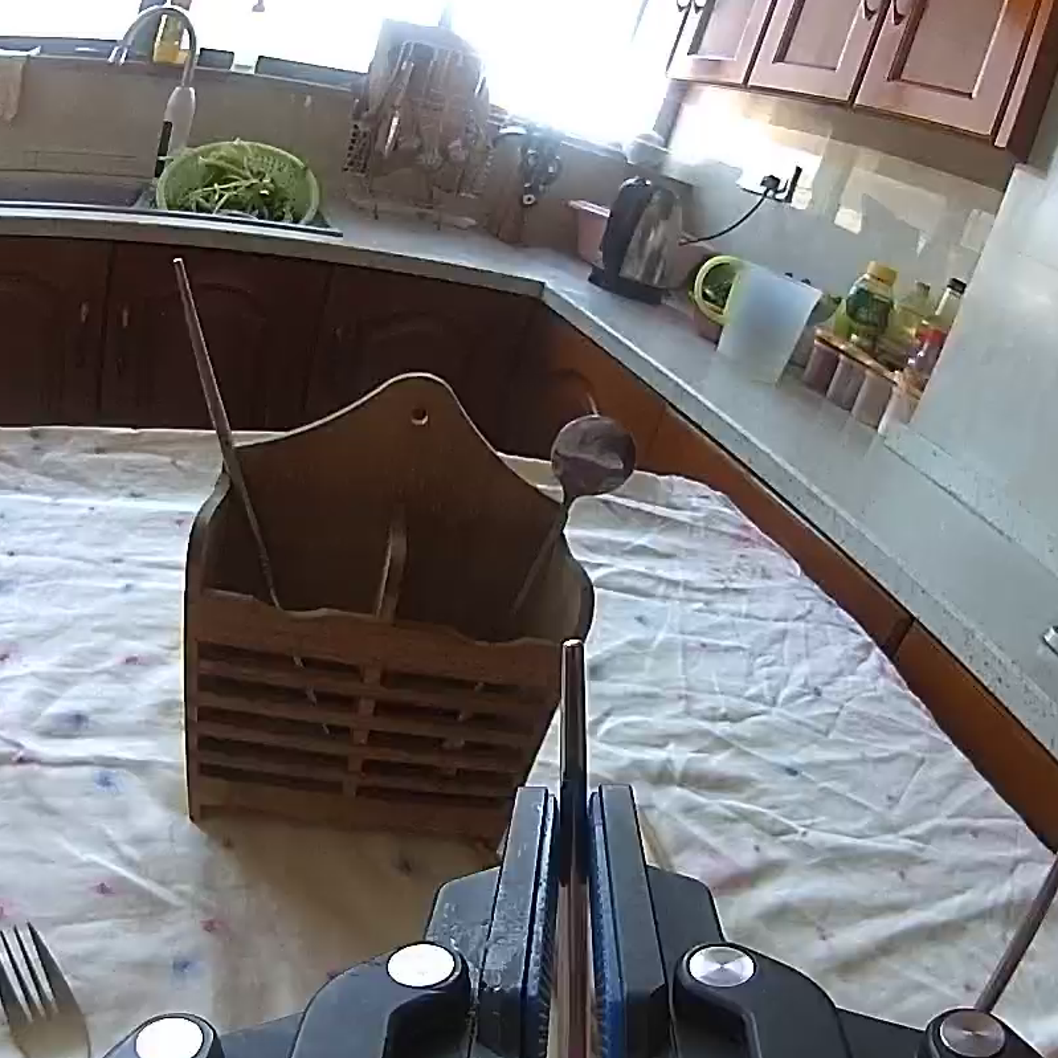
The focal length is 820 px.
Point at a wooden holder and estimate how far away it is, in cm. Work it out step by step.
Position in the image: (348, 703)
Edges: (187, 588), (590, 616)
Span in the image = sqrt((590 - 187)^2 + (616 - 588)^2) = 404 px
Real span ≈ 14.5 cm
Depth = focal length * real span / span in the image = 820 * 14.5 / 404 = 29.4 cm
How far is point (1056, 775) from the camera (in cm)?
53.8
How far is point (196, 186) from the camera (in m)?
1.236
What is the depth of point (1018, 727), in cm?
57.4
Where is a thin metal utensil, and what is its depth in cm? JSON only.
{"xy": [47, 1026], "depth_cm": 21.4}
